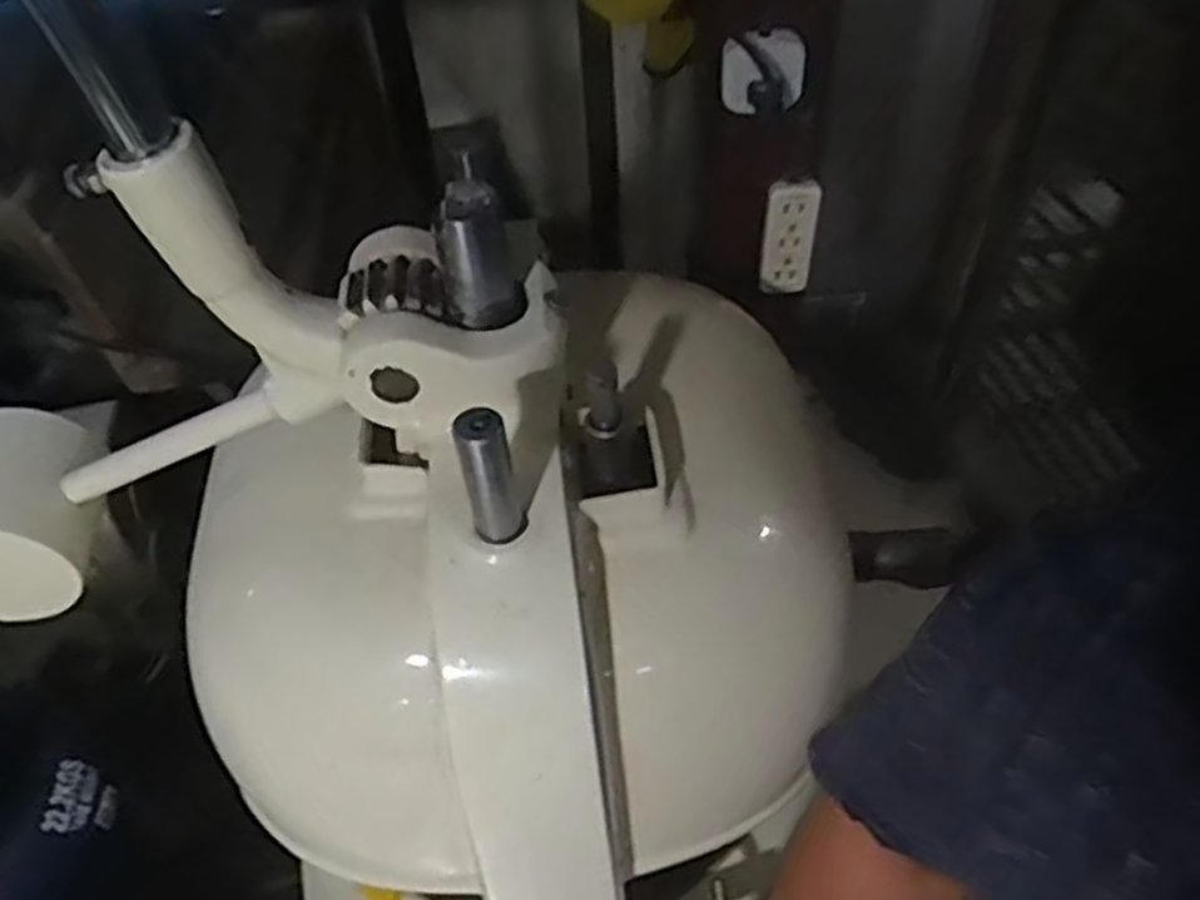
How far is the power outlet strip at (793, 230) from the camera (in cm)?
82.5
